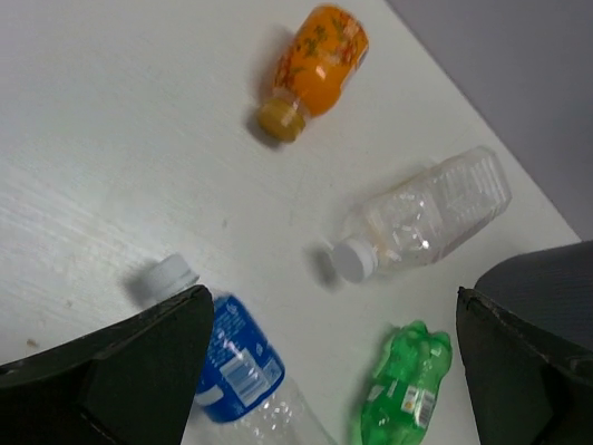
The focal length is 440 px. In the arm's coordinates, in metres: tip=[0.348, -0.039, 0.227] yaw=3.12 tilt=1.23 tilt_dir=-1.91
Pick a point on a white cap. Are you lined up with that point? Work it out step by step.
White cap: at (355, 260)
Where the gripper would land if lowered vertically: (137, 321)
Gap right in the image ≈ 0.155 m
Gap up in the image ≈ 0.056 m
Image right, in the arm's axes = (cos(yaw), sin(yaw)) = (cos(3.12), sin(3.12)) = (-1.000, 0.022)
Image up, in the arm's axes = (-sin(yaw), cos(yaw)) = (-0.022, -1.000)
Move = gap right × image right + gap up × image up = 0.155 × (-1.000, 0.022) + 0.056 × (-0.022, -1.000) = (-0.156, -0.053) m
Target = tip + move = (0.348, -0.039) + (-0.156, -0.053) = (0.192, -0.092) m
Length of the move = √((-0.156)² + (-0.053)²) = 0.165 m
Lined up (within 0.02 m)? 0.165 ≥ 0.02, so no
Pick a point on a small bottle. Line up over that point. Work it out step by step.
Small bottle: at (261, 429)
Where the gripper would land if lowered vertically: (137, 321)
Gap right in the image ≈ 0.072 m
Gap up in the image ≈ -0.071 m
Image right, in the arm's axes = (cos(yaw), sin(yaw)) = (cos(3.12), sin(3.12)) = (-1.000, 0.022)
Image up, in the arm's axes = (-sin(yaw), cos(yaw)) = (-0.022, -1.000)
Move = gap right × image right + gap up × image up = 0.072 × (-1.000, 0.022) + (-0.071) × (-0.022, -1.000) = (-0.070, 0.073) m
Target = tip + move = (0.348, -0.039) + (-0.070, 0.073) = (0.278, 0.034) m
Length of the move = √((-0.070)² + 0.073²) = 0.101 m
Lined up before the move (within 0.02 m)? 0.101 ≥ 0.02, so no
